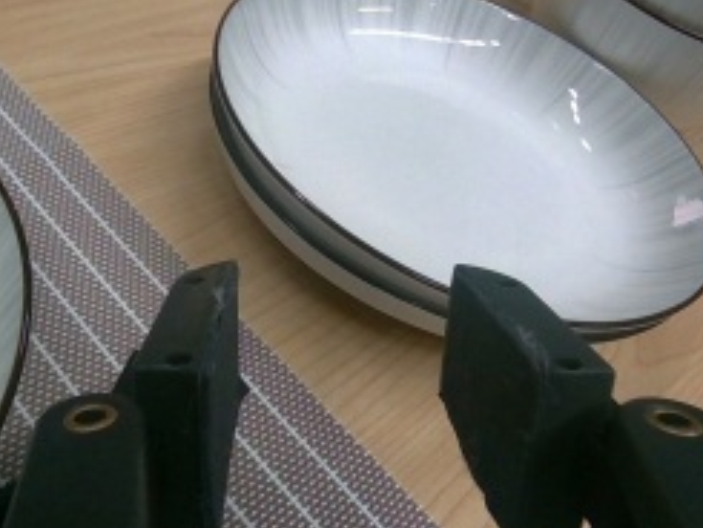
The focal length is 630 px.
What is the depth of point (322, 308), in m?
0.19
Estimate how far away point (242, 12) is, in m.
0.21
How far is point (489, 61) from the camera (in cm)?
26.9
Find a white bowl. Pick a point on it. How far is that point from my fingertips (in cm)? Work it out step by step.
Where the fingertips would meet: at (340, 338), depth ≈ 11.4 cm
White bowl: at (463, 147), depth ≈ 24.4 cm
Ahead = object depth - fingertip depth = 24.4 - 11.4 = 13.0 cm
Right of the fingertips ≈ 5.9 cm
Down from the fingertips ≈ -6.6 cm
Straight-line distance = sqrt(ahead^2 + right^2 + down^2) = sqrt(13.0^2 + 5.9^2 + (-6.6)^2) = 15.7 cm
